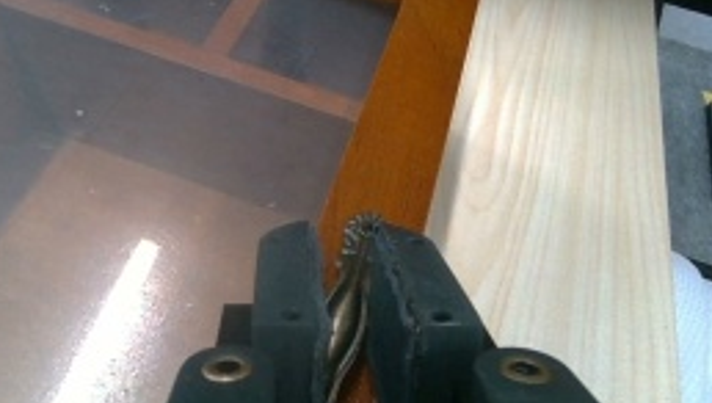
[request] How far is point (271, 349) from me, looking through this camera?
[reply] That's 7.7 centimetres.
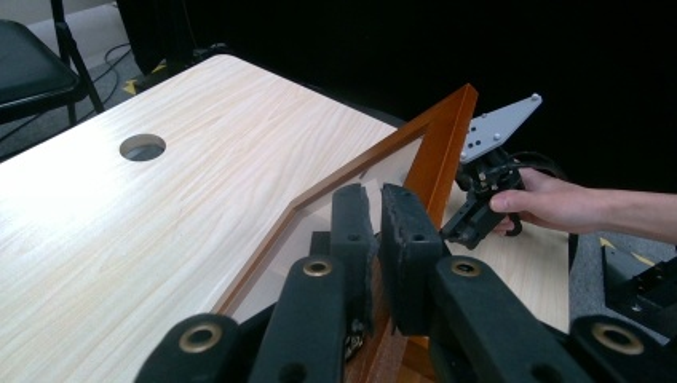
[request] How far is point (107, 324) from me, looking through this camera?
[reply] That's 27.9 centimetres.
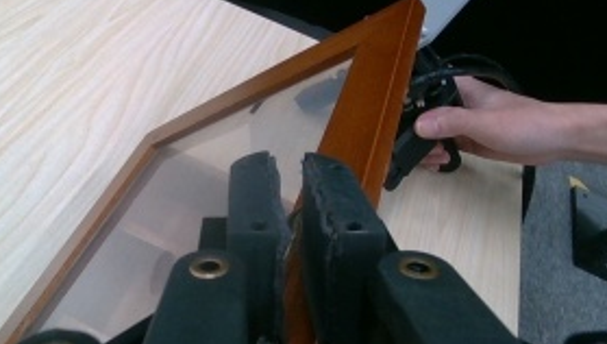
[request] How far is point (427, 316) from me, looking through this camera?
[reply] That's 6.5 centimetres.
